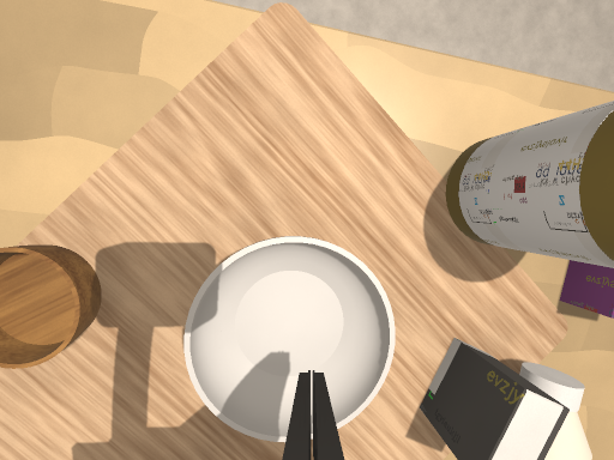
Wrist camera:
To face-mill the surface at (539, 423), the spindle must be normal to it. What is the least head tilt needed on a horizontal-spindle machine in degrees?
90 degrees.
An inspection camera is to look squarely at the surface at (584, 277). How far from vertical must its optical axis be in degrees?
90 degrees.
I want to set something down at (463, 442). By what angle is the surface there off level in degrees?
90 degrees.
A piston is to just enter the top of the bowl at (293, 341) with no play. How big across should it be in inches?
4.0 in.
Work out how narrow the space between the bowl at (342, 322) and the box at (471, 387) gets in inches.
1.8 in.
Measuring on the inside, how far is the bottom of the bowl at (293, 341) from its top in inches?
1.0 in.
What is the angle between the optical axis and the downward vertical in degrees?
8 degrees.
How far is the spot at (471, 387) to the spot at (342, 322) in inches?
3.0 in.
